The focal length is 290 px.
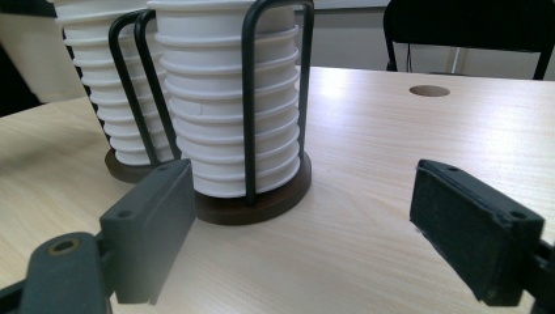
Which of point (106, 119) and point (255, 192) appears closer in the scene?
point (255, 192)

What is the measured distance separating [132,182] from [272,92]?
157 mm

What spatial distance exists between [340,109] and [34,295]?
1.106 ft

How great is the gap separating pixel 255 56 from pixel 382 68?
4.967ft

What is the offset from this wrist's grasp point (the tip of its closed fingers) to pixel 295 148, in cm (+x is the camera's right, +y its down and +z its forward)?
(0.4, -1.2, 9.1)

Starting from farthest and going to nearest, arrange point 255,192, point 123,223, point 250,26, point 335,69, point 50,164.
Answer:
point 335,69, point 50,164, point 255,192, point 250,26, point 123,223

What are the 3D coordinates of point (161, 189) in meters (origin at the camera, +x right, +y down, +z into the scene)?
(-0.032, 0.009, 0.078)

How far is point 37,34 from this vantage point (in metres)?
0.237

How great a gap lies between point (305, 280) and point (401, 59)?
150.9 cm

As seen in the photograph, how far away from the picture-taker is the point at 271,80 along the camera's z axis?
0.533 feet

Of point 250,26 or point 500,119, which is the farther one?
point 500,119

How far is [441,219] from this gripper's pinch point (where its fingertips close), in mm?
51

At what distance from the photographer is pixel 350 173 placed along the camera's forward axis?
23.4 centimetres

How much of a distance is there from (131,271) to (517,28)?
0.959 metres

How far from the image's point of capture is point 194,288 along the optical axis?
0.153 meters

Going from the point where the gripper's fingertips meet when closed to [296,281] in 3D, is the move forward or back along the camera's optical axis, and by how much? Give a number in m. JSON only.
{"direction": "forward", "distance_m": 0.039}

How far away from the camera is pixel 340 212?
0.195 metres

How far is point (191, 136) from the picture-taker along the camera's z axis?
0.175 metres

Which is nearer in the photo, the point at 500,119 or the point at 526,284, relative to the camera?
the point at 526,284

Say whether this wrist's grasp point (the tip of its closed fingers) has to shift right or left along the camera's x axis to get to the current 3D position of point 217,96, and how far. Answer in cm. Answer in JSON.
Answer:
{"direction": "left", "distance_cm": 4.1}

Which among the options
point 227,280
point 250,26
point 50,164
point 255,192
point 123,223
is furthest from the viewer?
point 50,164

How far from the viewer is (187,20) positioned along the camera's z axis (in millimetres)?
142

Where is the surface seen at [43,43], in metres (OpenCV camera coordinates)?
(-0.199, -0.096, 0.241)

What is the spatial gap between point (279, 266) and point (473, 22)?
0.903 m

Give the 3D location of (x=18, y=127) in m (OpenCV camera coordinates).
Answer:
(-0.355, -0.040, 0.389)

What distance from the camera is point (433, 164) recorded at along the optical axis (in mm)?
89

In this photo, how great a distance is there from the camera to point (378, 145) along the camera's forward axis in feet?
0.879
